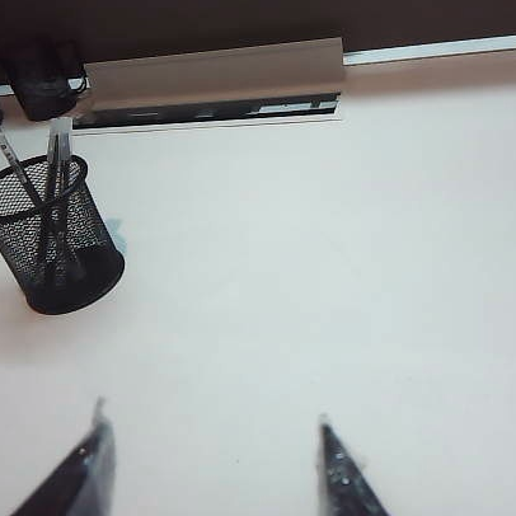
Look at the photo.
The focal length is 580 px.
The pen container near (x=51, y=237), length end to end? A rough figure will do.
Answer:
Probably 11 cm.
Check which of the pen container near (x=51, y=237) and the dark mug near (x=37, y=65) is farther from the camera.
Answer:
Looks like the dark mug.
